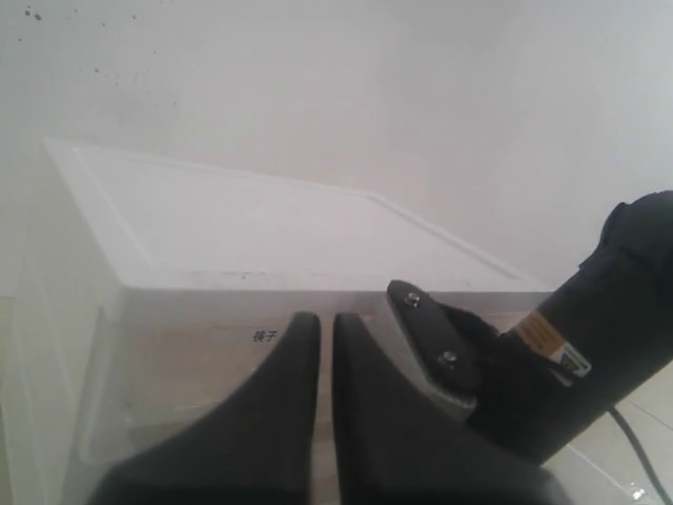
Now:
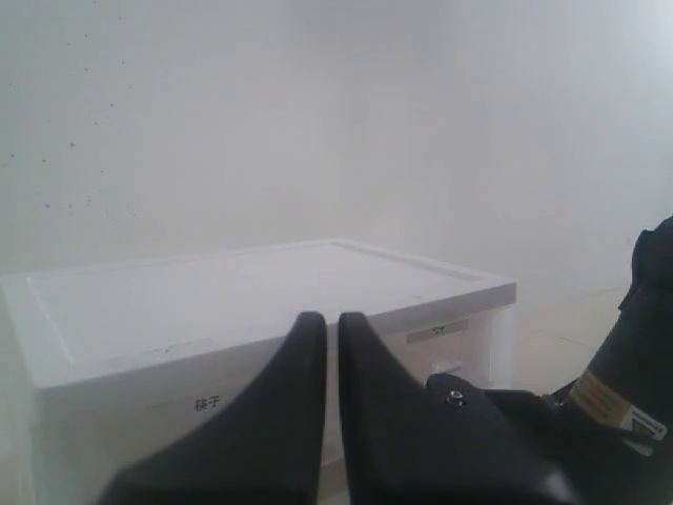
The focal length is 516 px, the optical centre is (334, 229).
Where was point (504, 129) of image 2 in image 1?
[544, 126]
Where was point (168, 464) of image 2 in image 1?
on the gripper
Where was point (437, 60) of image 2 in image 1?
[503, 41]
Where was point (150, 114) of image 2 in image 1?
[219, 22]
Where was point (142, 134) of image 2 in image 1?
[206, 40]
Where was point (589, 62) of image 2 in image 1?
[644, 82]
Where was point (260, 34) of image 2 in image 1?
out of view
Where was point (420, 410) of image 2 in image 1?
on the gripper
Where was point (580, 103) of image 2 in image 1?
[624, 120]
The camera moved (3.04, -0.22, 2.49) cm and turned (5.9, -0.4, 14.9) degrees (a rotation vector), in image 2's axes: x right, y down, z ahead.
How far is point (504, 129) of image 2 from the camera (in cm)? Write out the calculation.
In image 1: (544, 126)
Lens distortion: small
With the camera's turn undone = (544, 126) rotated by (-5.9, 0.4, -14.9) degrees = (518, 130)
Parallax in x = 518 - 504 = 14 px
Pixels from centre = 518 - 334 = 184 px
Depth = (focal length * move right - pixels from centre * move ahead) / parallax = (516 * 3.04 - 184 * 2.49) / 14 = (1568.64 - 458.16) / 14 = 1110.48 / 14 = 79.3 cm
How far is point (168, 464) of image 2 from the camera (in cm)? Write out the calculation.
In image 1: it moves with the camera, so can't triangulate
Depth by eye ~ 5.9 cm
